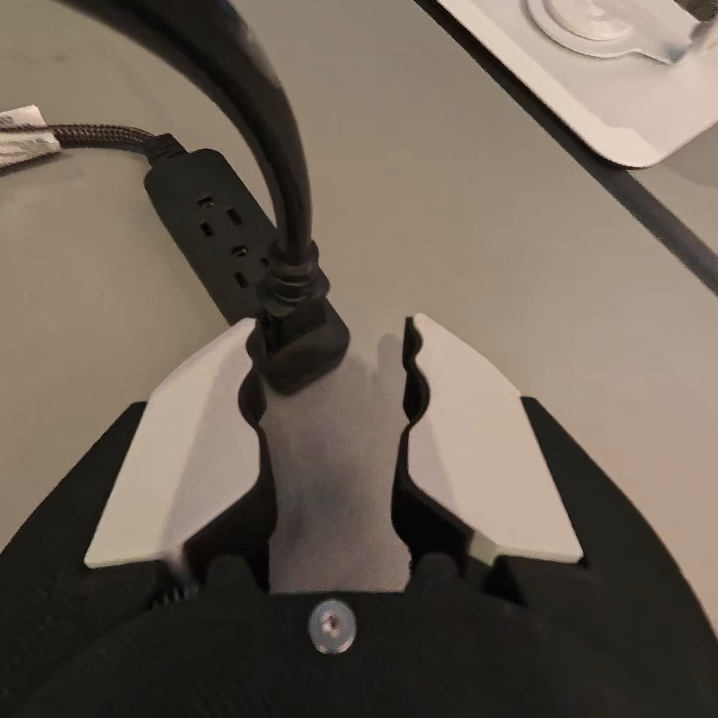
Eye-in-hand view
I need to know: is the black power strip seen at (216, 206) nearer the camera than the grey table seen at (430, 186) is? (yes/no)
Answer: yes
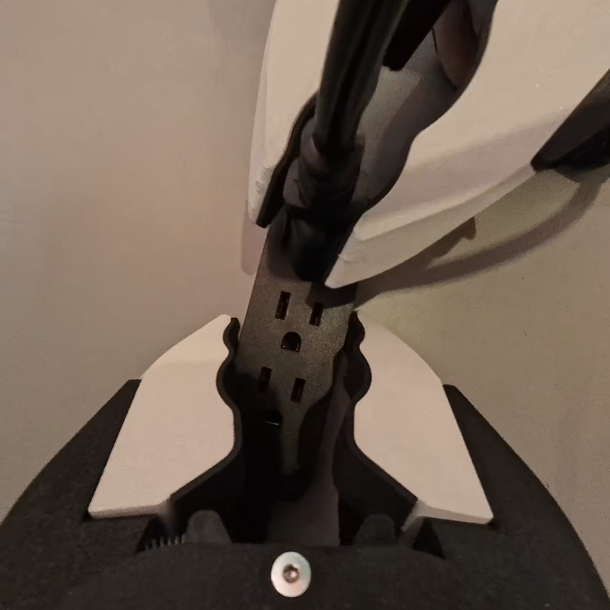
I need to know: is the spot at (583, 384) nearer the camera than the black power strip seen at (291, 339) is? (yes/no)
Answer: no
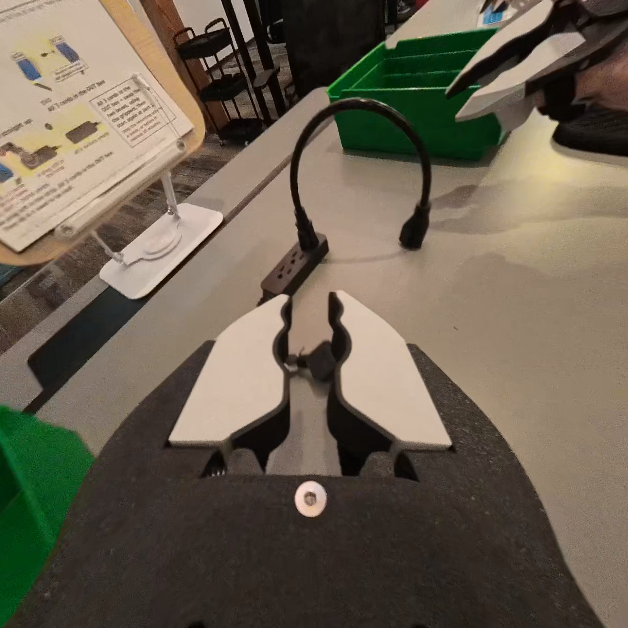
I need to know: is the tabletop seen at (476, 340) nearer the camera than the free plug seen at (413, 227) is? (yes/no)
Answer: yes
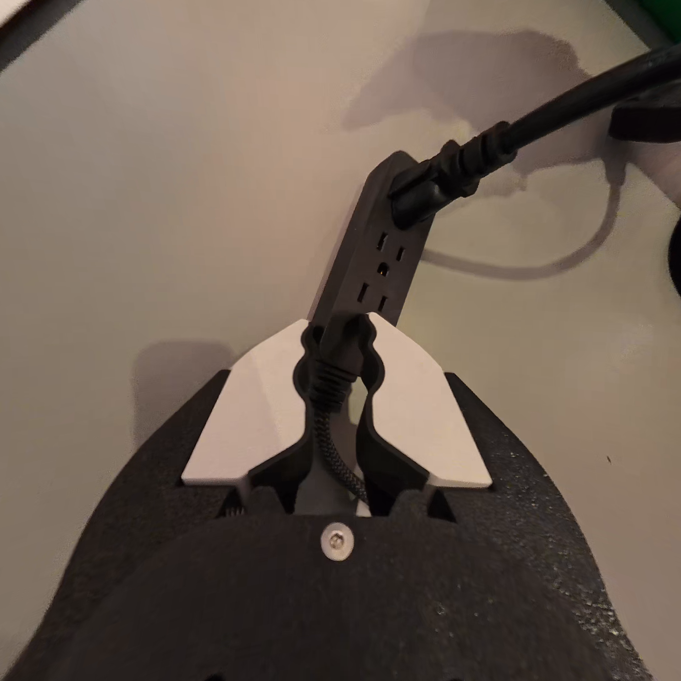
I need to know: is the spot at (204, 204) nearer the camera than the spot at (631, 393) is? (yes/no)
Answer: yes
